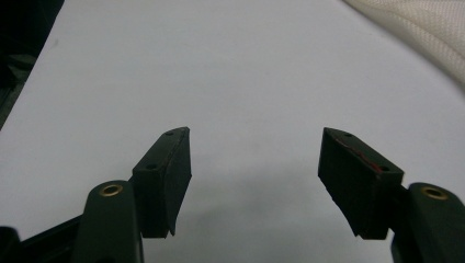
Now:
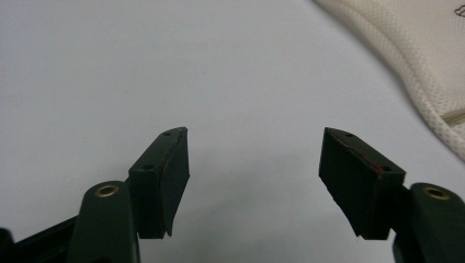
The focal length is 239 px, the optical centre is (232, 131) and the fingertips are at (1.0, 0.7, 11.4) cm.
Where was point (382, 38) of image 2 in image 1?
[440, 45]
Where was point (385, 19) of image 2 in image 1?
[443, 27]
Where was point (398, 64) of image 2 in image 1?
[461, 69]
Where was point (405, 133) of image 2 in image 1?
out of view
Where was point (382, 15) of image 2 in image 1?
[440, 24]
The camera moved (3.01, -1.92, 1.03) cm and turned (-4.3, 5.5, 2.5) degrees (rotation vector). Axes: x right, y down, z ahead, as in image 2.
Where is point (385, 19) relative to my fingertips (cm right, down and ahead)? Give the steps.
Match in image 1: (443, 27)
Lens distortion: small
With the camera's turn undone = (443, 27) rotated by (4.3, -5.5, -2.5) degrees = (407, 5)
Shift in x = 407 − 385 = 22 px
Pixels from centre = 407 − 232 = 175 px
Depth = (focal length × move right − pixels from centre × move ahead) ÷ shift = (239 × 3.01 − 175 × 1.03) ÷ 22 = (719.39 − 180.25) ÷ 22 = 539.14 ÷ 22 = 24.5 cm
Right of the camera ≈ 15.9 cm
Down from the camera ≈ -11.7 cm
Offset = (right, down, depth) − fingertips = (15.9, -11.7, 24.5) − (1.0, 0.7, 11.4) = (14.9, -12.4, 13.1) cm
Between the fingers? no
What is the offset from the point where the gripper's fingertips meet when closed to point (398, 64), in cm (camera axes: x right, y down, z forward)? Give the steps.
Match in image 1: (461, 69)
Lens distortion: small
With the camera's turn undone = (461, 69) rotated by (4.3, -5.5, -2.5) degrees = (422, 46)
Shift in x = 422 − 398 = 24 px
Pixels from centre = 422 − 232 = 190 px
Depth = (focal length × move right − pixels from centre × move ahead) ÷ shift = (239 × 3.01 − 190 × 1.03) ÷ 24 = (719.39 − 195.7) ÷ 24 = 523.69 ÷ 24 = 21.8 cm
Right of the camera ≈ 15.4 cm
Down from the camera ≈ -6.3 cm
Offset = (right, down, depth) − fingertips = (15.4, -6.3, 21.8) − (1.0, 0.7, 11.4) = (14.4, -7.0, 10.4) cm
Between the fingers? no
